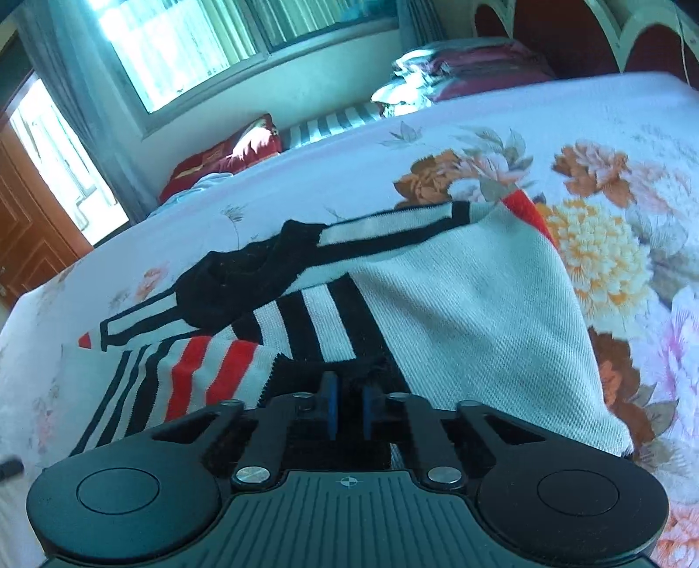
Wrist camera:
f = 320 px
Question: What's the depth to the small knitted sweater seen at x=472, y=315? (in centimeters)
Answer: around 16.5 cm

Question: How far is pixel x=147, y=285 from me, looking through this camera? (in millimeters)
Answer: around 348 mm

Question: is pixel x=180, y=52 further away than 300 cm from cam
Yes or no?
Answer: no

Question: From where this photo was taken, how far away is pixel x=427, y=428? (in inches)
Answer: around 2.9 in

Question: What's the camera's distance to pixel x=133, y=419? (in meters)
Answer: around 0.189 m

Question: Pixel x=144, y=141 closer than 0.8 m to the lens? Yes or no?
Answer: no

